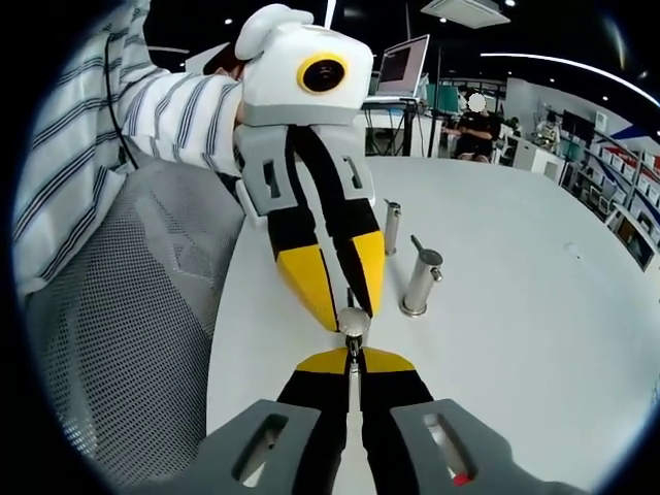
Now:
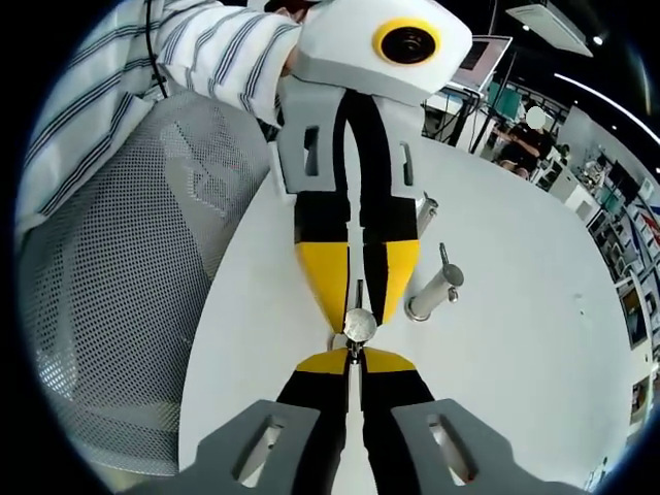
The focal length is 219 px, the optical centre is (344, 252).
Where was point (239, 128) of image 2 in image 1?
[206, 192]
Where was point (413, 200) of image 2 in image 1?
[366, 199]
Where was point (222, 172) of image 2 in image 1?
[200, 240]
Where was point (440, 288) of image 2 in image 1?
[424, 274]
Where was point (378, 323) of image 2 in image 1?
[370, 315]
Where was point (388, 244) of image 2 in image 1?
[354, 239]
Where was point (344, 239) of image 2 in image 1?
[315, 243]
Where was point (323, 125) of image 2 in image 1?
[276, 158]
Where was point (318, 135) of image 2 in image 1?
[273, 166]
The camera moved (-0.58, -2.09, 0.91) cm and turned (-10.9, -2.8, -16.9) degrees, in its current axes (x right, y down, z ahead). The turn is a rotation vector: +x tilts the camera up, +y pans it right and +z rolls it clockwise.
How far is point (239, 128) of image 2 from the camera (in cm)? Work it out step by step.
Match in image 1: (206, 192)
Lens distortion: too large to triangulate
Estimated depth ≈ 24.3 cm
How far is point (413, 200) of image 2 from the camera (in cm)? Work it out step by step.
Match in image 1: (366, 199)
Lens distortion: small
Without the rotation = (366, 199) rotated by (10.9, 2.8, 16.9) degrees = (400, 163)
Parallax in y = 163 − 200 = -37 px
Pixels from centre = 163 − 252 = -89 px
Depth = (focal length × move down − pixels from centre × move ahead) ÷ parallax = (219 × (-2.09) − (-89) × 0.91) ÷ (-37) = (-457.71 − (-80.99)) ÷ (-37) = -376.72 ÷ (-37) = 10.2 cm
